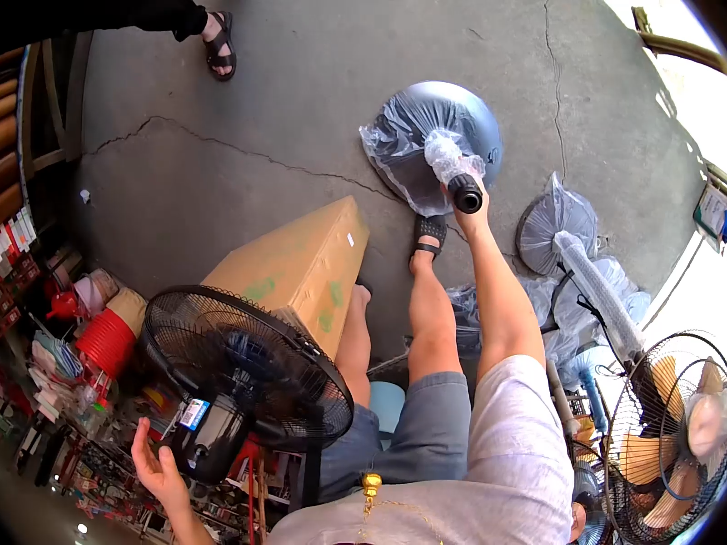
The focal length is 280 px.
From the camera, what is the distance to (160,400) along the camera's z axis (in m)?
1.833

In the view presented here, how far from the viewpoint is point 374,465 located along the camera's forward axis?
0.451 meters

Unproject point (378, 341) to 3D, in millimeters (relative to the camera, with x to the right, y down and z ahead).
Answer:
(71, 322, 1273)

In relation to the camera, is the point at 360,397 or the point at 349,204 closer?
the point at 360,397

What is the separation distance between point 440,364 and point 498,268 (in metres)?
0.257

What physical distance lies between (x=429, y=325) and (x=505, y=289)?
31.4cm

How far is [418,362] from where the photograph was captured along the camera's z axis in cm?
56.3

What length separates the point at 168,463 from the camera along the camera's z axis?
0.220 m

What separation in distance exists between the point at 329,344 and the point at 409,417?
22.8 cm

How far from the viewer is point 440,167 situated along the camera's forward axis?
0.479 meters

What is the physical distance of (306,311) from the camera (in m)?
0.435

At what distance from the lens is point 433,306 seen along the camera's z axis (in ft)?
2.237

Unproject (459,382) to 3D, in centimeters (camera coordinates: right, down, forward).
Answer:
(19.1, 21.5, 50.0)

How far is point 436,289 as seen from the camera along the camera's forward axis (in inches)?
29.10

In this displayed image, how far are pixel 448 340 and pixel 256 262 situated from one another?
19.71 inches

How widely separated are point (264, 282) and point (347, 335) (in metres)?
0.350

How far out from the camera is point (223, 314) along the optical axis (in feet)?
1.304

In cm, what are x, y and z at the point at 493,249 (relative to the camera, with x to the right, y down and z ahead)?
(19.5, -3.4, 38.6)

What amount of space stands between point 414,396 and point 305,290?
306 mm
